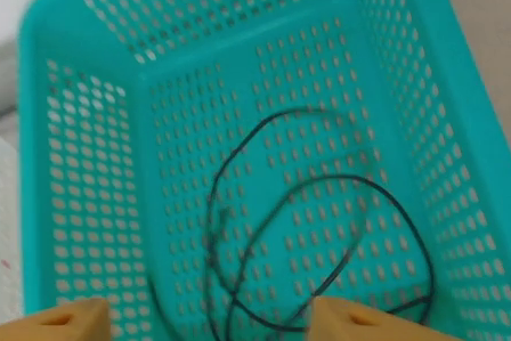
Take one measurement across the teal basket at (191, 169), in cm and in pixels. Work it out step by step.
True span ≈ 26.1 cm
Opposite edges: (22, 194), (497, 125)
Span in the image = √((497 − 22)² + (194 − 125)²) = 480 px
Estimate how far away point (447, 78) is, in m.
0.199
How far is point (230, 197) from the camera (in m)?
0.335
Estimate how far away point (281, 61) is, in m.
0.346
